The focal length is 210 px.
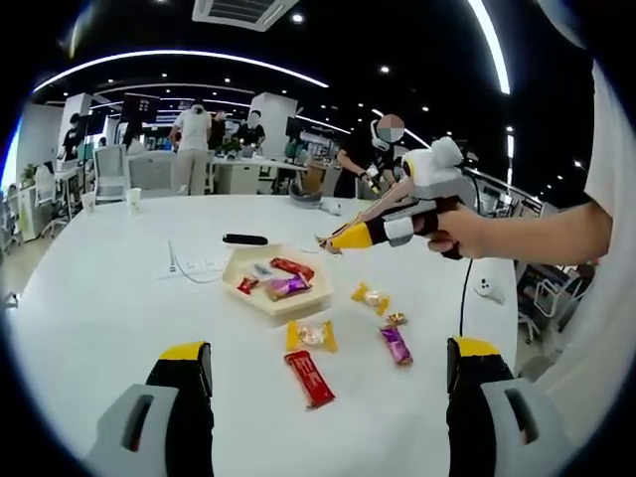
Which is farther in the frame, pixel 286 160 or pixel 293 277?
pixel 286 160

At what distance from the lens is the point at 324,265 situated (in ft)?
1.535

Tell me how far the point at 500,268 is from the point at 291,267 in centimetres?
110.4

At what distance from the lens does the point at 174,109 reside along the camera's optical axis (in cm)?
400.9

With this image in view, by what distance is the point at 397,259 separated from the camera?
2.117 ft

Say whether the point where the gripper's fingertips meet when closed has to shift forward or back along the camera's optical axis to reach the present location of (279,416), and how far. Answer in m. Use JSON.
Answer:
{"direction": "forward", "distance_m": 0.047}

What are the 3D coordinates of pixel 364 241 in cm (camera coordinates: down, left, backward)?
(-0.3, -4.5, -24.1)

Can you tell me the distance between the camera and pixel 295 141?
3.650m

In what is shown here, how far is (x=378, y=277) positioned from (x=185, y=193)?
1.784m

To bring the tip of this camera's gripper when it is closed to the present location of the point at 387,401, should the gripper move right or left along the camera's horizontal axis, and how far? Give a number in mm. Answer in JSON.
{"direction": "right", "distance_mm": 83}

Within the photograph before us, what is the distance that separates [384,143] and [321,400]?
1455mm

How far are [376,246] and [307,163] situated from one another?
4.042 meters

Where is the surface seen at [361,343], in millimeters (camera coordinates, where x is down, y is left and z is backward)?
(157, -58, -306)

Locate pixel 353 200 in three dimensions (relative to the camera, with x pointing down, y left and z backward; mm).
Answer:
(-306, -194, -1420)

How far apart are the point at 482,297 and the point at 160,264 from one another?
0.880m

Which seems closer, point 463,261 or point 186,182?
point 463,261

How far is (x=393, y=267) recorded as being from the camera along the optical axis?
58.5 centimetres

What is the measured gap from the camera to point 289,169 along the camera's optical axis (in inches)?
153.04

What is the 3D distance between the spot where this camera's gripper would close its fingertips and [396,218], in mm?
155

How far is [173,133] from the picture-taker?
1623 millimetres

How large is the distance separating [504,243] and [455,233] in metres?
0.076

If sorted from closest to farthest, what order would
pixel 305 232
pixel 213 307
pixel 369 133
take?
pixel 213 307
pixel 305 232
pixel 369 133

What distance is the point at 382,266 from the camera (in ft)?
1.884

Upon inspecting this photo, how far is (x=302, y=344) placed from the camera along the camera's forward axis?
0.275 metres

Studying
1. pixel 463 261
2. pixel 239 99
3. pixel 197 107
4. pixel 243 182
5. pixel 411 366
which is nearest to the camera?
pixel 411 366

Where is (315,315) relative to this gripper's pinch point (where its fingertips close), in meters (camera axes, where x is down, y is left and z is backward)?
(0.071, 0.014, -0.222)
